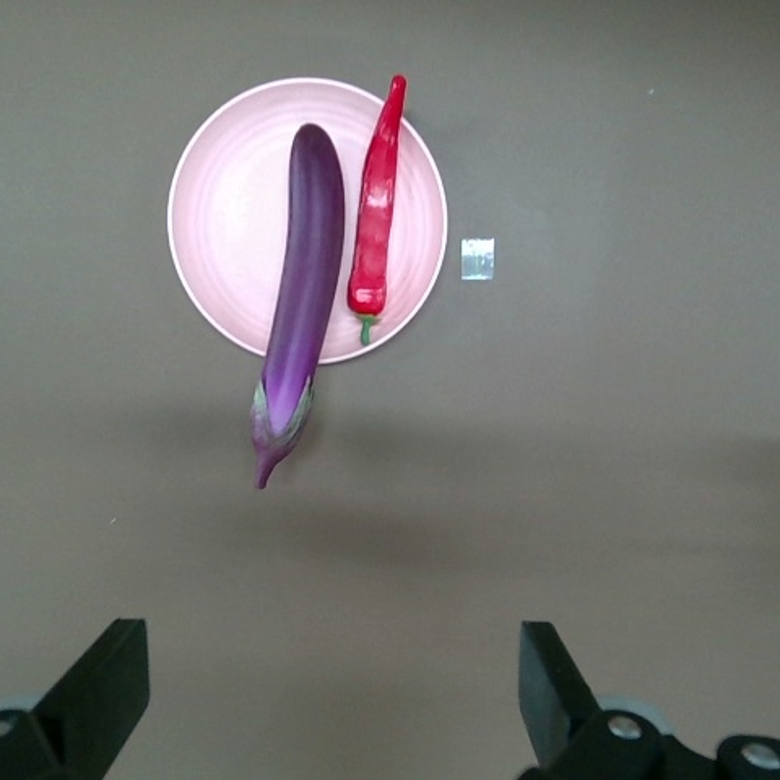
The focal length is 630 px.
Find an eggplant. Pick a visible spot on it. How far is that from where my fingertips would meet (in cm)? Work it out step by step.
Where the fingertips would meet: at (336, 635), depth ≈ 16.4 cm
Eggplant: at (281, 407), depth ≈ 41.7 cm
Forward = object depth − fingertip depth = 41.7 − 16.4 = 25.3 cm
Right of the fingertips ≈ -5.1 cm
Down from the fingertips ≈ -5.6 cm
Total distance = √(forward² + right² + down²) = √(25.3² + (-5.1)² + (-5.6)²) = 26.4 cm
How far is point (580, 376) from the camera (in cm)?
48.4
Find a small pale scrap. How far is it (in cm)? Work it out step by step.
Pixel: (476, 251)
Opposite edges: (477, 239), (477, 280)
Size in the image = 280 − 239 = 41 px
Physical size ≈ 3.0 cm
Distance = focal length × physical size / size in the image = 630 × 3.0 / 41 = 46.1 cm
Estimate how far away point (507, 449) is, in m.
0.490
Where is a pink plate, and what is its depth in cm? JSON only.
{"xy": [228, 199], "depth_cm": 46.2}
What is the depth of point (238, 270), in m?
0.469
